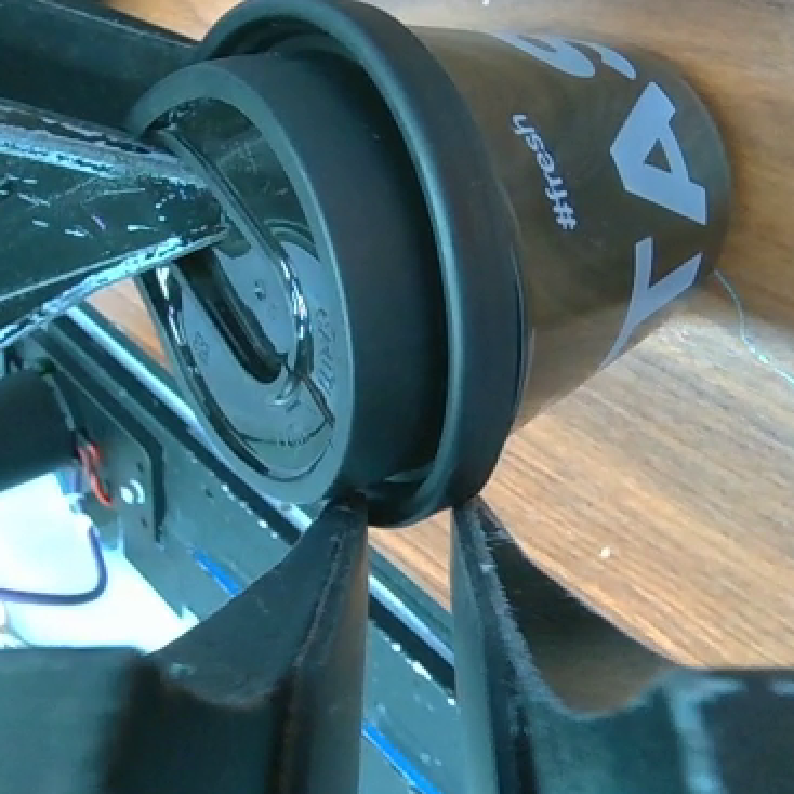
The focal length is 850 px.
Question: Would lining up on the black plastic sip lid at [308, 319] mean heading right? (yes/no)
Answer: no

